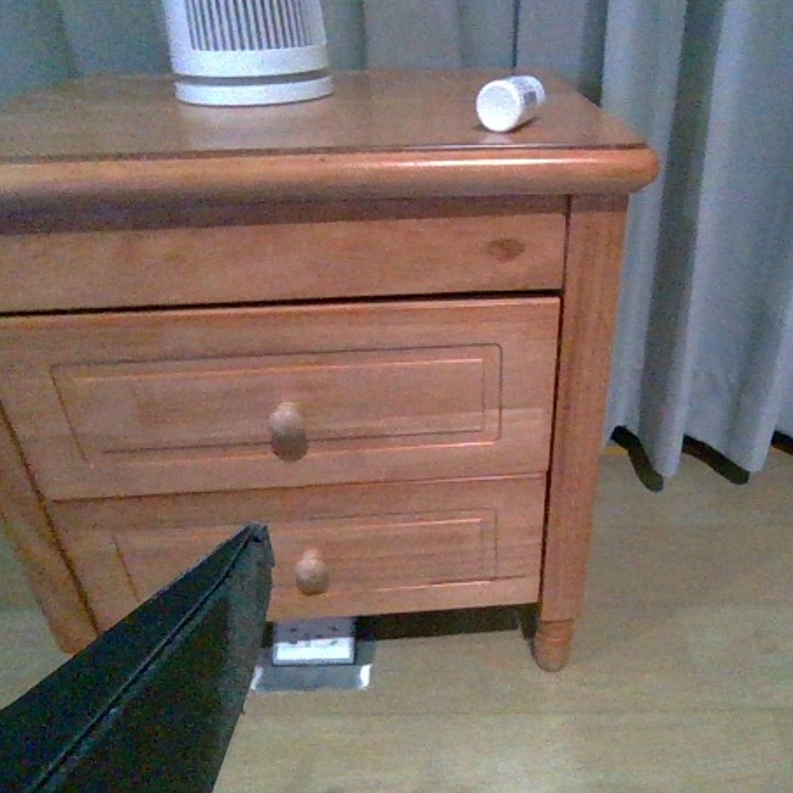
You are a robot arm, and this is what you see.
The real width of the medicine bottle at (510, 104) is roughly 3.0 centimetres.
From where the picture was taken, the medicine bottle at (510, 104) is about 42.8 centimetres away.
